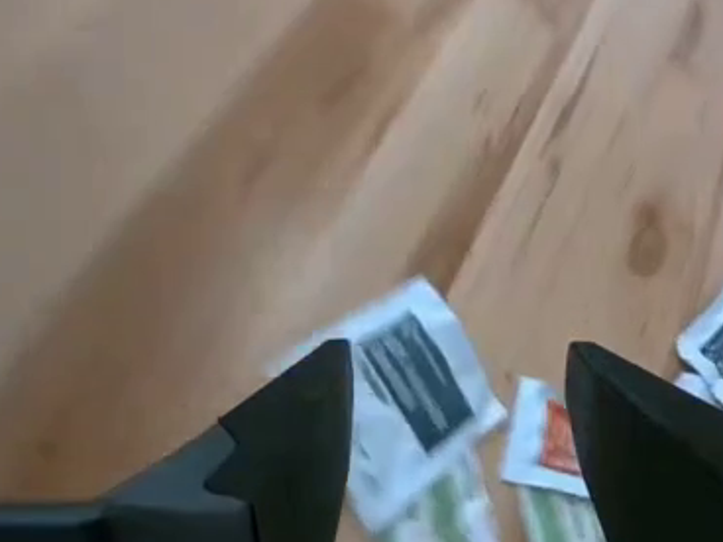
For alignment with the white antiseptic packet located at x=427, y=403, how should the TCP move across and up or down in its own frame? Use a full sentence.
Answer: For a straight-on approach to the white antiseptic packet located at x=427, y=403, shift the end effector 0.006 metres left and 0.045 metres down.
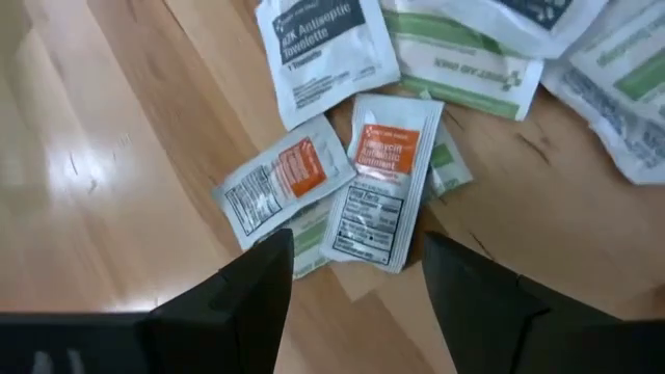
For alignment with the orange label located at x=389, y=143, how should the TCP move across and up or down in its own frame? Use a full sentence.
Answer: For a straight-on approach to the orange label located at x=389, y=143, shift the end effector 0.009 metres right and 0.030 metres up.
